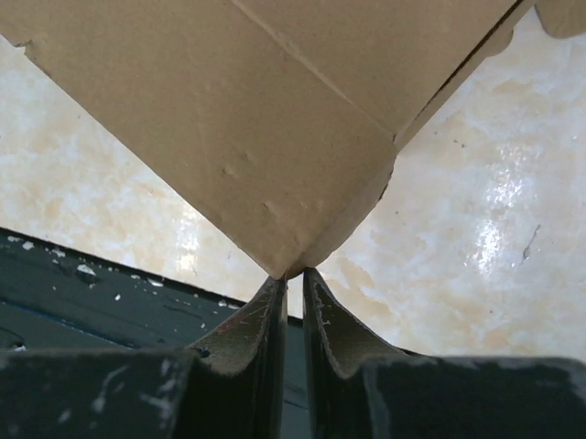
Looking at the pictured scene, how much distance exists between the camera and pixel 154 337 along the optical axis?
1.056 feet

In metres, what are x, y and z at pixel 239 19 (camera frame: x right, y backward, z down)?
(-0.015, -0.110, -0.055)

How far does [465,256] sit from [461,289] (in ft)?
0.072

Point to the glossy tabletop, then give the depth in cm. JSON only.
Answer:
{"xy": [494, 197], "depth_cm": 23.5}

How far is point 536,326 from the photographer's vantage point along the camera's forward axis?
241mm

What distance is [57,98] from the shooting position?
31.1 centimetres

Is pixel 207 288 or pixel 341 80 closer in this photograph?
pixel 341 80

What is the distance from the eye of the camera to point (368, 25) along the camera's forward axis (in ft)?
0.335

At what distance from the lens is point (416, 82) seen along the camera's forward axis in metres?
0.104

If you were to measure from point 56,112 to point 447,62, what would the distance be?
1.023 ft

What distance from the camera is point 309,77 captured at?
0.350 feet

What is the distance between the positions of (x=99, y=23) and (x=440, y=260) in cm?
21.8

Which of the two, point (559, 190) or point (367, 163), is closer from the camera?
point (367, 163)

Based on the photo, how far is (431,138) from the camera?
23.9cm

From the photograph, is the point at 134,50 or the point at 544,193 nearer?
the point at 134,50

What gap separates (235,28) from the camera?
0.363ft

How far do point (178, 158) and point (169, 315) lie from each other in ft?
0.737

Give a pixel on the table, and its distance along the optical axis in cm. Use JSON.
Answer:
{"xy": [559, 183], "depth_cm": 22.4}

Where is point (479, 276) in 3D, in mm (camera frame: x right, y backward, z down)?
(118, -246, 36)
